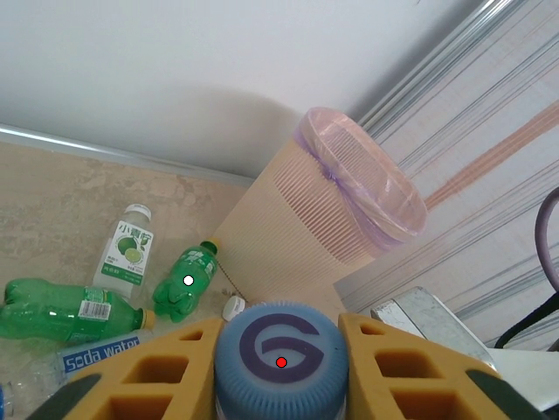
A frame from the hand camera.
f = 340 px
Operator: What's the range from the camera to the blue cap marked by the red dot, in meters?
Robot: 0.077
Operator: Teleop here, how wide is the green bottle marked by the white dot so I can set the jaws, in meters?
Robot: 0.058
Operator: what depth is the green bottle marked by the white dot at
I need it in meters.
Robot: 0.484
